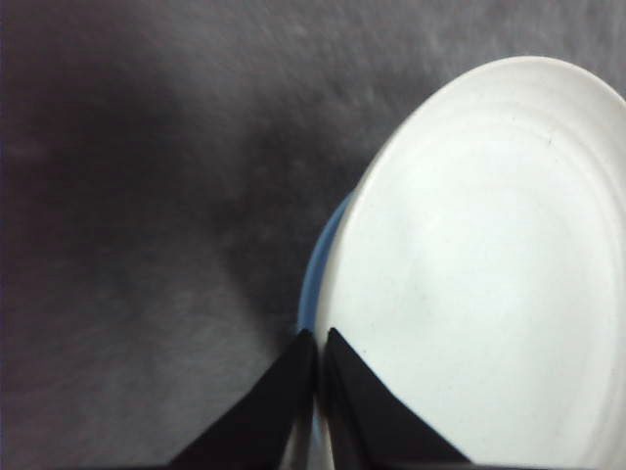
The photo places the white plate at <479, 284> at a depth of 175 mm.
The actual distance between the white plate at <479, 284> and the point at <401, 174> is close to 56 mm.
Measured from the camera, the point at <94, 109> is 213 mm away.
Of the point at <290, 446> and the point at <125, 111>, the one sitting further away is the point at <125, 111>.
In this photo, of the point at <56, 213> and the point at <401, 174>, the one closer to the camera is the point at <401, 174>.
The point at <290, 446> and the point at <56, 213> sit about 167 mm from each other.
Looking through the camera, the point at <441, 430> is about 163 mm away.
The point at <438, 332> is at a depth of 164 mm.
